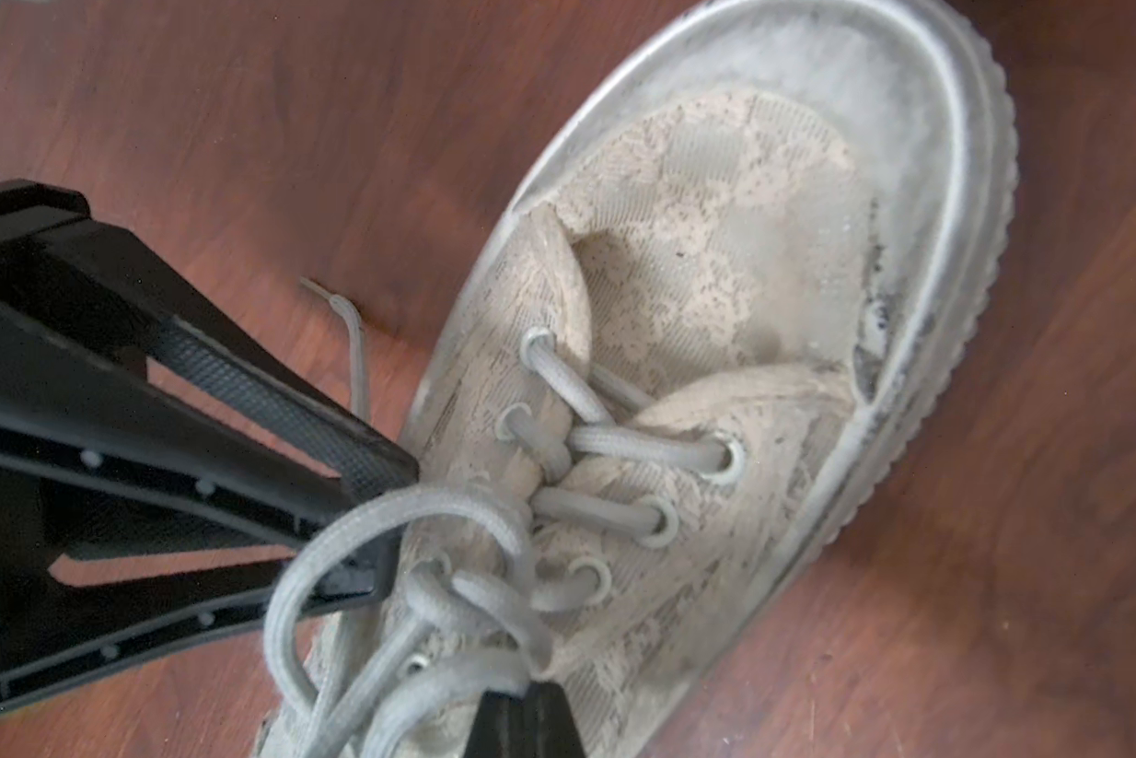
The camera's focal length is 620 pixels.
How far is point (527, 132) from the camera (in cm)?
18.2
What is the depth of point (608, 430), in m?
0.11
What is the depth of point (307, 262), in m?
0.22
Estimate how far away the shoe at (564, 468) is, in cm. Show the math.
Real size ≈ 7.9 cm
Edges: (423, 382), (771, 595)
Size in the image = √((771 − 423)² + (595 − 382)²) = 408 px
Distance = focal length × real size / size in the image = 620 × 7.9 / 408 = 12.0 cm
